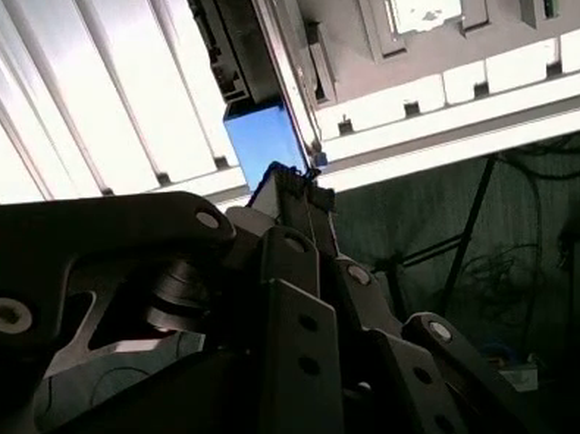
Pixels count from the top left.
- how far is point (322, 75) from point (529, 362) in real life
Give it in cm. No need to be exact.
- around 149 cm
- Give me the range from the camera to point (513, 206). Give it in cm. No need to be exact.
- around 133 cm
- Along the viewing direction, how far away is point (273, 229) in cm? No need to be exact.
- around 12 cm
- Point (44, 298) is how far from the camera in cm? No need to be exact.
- around 8 cm
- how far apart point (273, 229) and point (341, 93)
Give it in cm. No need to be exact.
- around 23 cm
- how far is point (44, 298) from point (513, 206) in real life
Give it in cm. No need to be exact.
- around 136 cm
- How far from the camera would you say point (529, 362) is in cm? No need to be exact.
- around 156 cm
